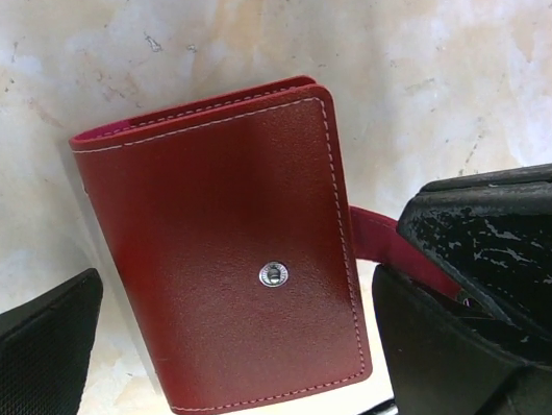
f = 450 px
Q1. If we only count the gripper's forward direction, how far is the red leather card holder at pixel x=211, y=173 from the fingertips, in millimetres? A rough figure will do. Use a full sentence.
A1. The approach depth from the fingertips to the red leather card holder at pixel x=211, y=173 is about 8 mm.

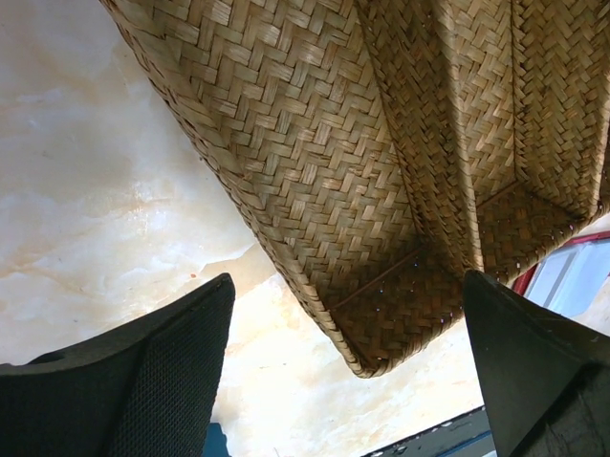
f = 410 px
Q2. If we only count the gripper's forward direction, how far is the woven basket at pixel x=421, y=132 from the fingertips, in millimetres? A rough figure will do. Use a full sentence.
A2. The approach depth from the fingertips to the woven basket at pixel x=421, y=132 is about 70 mm.

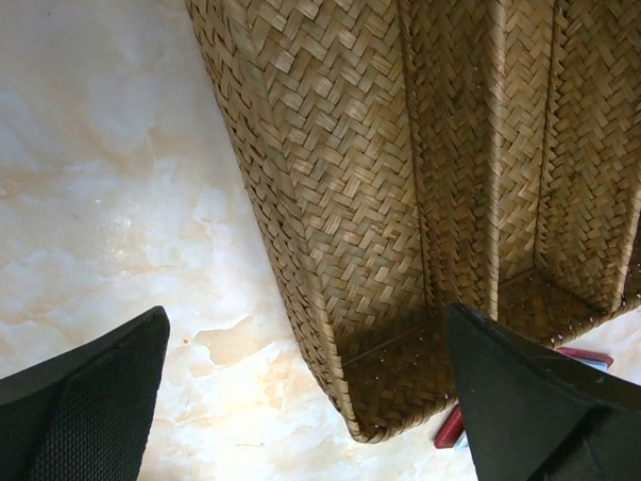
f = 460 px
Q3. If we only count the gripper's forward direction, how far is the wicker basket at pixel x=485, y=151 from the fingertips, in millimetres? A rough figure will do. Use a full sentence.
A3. The approach depth from the fingertips to the wicker basket at pixel x=485, y=151 is about 63 mm.

